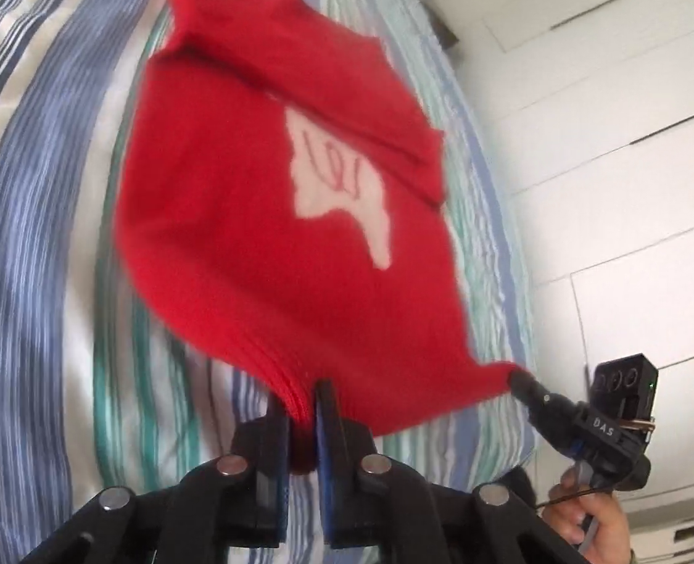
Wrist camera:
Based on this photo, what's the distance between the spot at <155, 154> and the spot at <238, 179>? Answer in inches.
Around 2.2 in
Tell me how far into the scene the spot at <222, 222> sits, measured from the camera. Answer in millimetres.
Around 204 mm
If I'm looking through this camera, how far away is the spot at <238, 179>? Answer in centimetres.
Around 22.7 cm
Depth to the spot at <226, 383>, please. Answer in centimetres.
Around 18.6 cm
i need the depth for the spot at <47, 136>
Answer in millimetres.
Around 144 mm
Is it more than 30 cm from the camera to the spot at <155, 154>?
No
